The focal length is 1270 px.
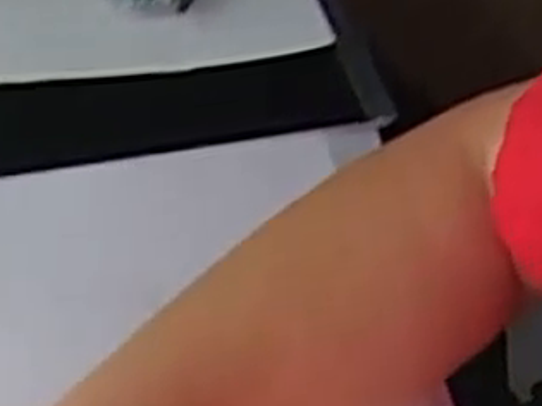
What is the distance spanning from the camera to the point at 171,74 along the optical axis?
0.54 metres

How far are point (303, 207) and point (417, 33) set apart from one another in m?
0.46

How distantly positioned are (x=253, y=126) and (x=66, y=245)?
9.0cm

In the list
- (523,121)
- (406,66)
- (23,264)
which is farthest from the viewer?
(406,66)

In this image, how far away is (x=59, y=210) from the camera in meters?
0.49

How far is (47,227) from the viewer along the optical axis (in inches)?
19.42

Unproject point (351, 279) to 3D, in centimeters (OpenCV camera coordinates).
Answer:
(2.6, 2.5, 43.2)

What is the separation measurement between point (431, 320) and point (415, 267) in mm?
21

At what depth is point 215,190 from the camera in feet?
1.68

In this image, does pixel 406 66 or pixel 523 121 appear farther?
pixel 406 66

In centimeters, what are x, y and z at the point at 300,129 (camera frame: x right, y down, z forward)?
(1.2, -3.0, 52.7)

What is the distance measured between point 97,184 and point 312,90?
10.4 centimetres

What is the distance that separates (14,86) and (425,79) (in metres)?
0.45

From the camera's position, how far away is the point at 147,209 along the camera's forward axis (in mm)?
507

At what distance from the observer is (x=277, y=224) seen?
0.45m

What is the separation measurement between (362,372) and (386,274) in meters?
0.03

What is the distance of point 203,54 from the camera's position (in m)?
0.54

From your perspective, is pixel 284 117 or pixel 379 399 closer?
pixel 379 399

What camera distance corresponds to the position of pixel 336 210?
447 millimetres

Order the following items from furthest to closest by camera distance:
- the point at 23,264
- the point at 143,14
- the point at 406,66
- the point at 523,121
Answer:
the point at 406,66
the point at 143,14
the point at 23,264
the point at 523,121

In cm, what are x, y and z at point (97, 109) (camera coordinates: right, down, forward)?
(-7.1, -3.8, 51.8)

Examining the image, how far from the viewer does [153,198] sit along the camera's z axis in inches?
19.99
